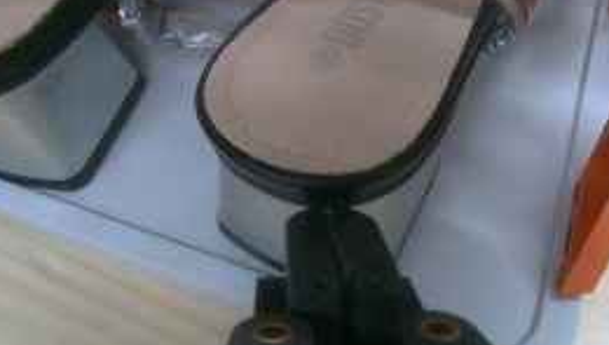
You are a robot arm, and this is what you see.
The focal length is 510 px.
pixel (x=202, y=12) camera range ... 20.5cm
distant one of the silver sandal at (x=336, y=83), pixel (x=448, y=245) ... pixel (x=448, y=245)
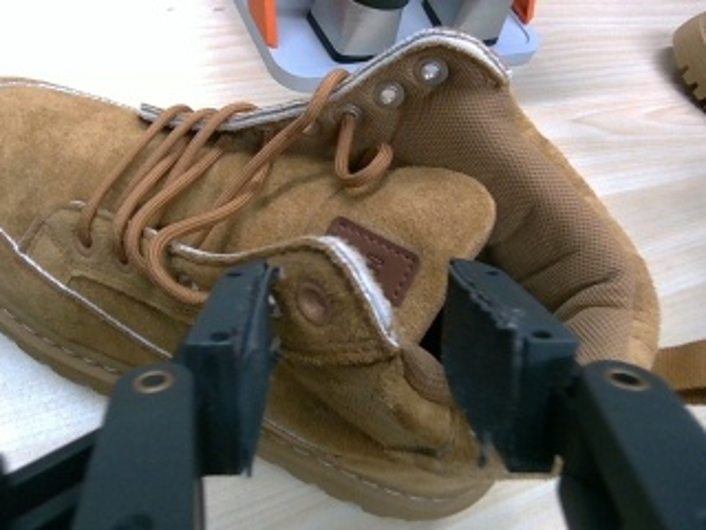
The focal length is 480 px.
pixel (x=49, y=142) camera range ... 16.5cm
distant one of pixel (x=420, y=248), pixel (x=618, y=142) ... pixel (x=618, y=142)
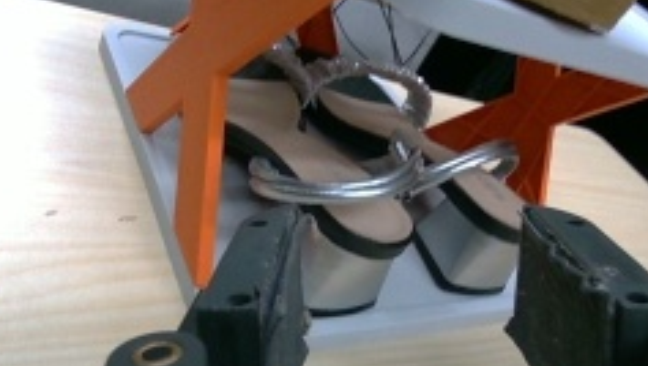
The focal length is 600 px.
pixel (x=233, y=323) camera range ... 7.3cm
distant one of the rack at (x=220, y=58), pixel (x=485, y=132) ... pixel (x=485, y=132)
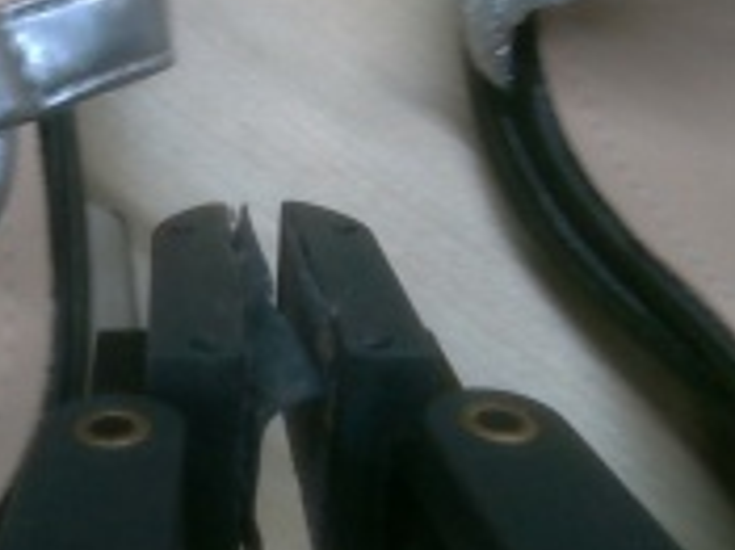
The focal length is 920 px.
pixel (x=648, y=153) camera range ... 14.6cm
